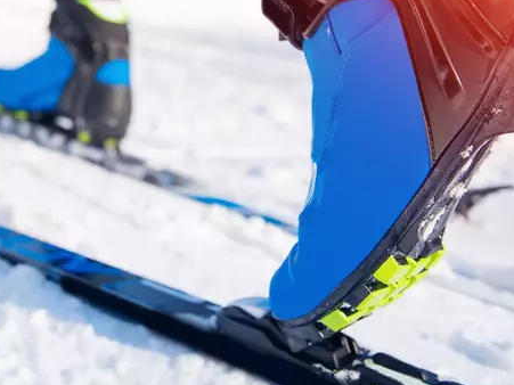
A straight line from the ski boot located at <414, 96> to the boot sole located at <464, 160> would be 4.7 cm long.
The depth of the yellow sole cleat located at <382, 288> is 56.2 cm.
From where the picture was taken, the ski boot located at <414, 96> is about 54.8 cm away.
